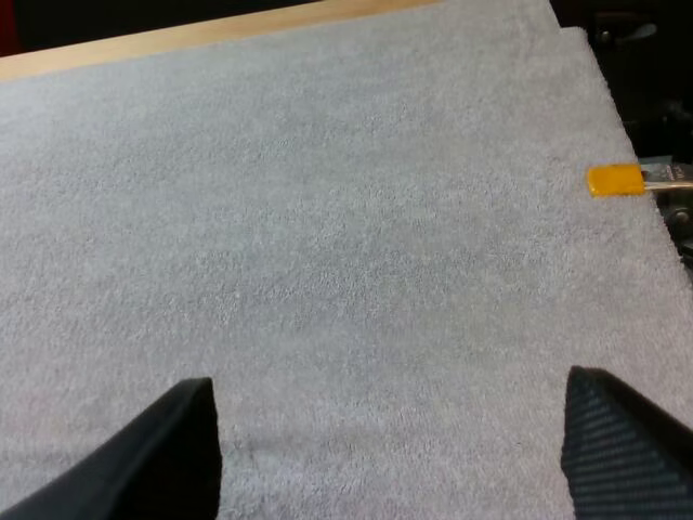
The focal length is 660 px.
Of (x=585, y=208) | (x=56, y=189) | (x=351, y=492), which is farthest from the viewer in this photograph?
(x=56, y=189)

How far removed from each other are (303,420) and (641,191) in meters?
0.279

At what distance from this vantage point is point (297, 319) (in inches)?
17.14

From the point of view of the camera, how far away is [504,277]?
428mm

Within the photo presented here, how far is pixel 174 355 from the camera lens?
433 millimetres

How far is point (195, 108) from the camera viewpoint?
24.40 inches

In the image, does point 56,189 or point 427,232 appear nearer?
point 427,232

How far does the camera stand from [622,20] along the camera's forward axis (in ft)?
2.007

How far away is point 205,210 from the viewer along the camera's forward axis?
0.524 metres

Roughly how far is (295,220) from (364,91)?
16.2 centimetres

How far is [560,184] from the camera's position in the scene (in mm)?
473

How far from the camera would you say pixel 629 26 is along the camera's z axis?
0.616 meters

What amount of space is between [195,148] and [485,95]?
0.831ft

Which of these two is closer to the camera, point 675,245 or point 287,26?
point 675,245

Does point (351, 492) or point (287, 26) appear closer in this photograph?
point (351, 492)

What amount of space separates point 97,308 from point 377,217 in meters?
0.211

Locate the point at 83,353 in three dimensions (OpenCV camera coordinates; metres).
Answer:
(-0.182, 0.056, 0.448)

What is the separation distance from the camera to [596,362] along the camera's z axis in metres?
0.377

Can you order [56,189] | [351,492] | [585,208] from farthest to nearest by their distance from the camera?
[56,189]
[585,208]
[351,492]

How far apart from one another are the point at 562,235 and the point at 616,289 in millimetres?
54

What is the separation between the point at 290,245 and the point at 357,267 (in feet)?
0.188

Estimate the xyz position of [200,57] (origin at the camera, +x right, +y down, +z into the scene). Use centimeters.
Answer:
(-15.6, -21.6, 67.6)

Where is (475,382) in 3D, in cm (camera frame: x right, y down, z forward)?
(7.0, 6.5, 38.2)
